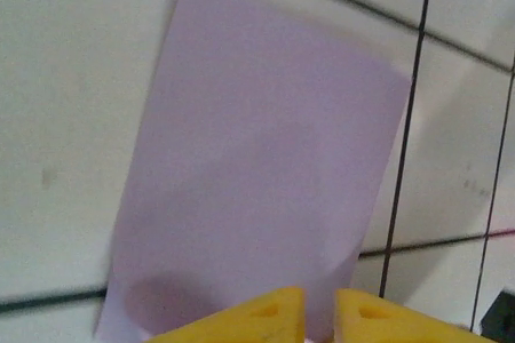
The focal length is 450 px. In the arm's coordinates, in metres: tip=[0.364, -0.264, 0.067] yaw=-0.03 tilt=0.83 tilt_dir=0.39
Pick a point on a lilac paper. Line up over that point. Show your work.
Lilac paper: at (271, 118)
Spot straight below the gripper: (181, 239)
Error right in the picture: about 0.035 m
Error up in the picture: about 0.033 m
Picture right, in the arm's axes = (cos(yaw), sin(yaw)) = (cos(-0.03), sin(-0.03)) = (1.000, -0.030)
Picture up, in the arm's axes = (-sin(yaw), cos(yaw)) = (0.030, 1.000)
Move = error right * picture right + error up * picture up = 0.035 * (1.000, -0.030) + 0.033 * (0.030, 1.000) = (0.036, 0.032) m
New position = tip + move = (0.364, -0.264) + (0.036, 0.032) = (0.400, -0.232) m
Length of the move = sqrt(0.036^2 + 0.032^2) = 0.048 m
Lined up before moving (within 0.02 m)? 0.048 >= 0.02, so no
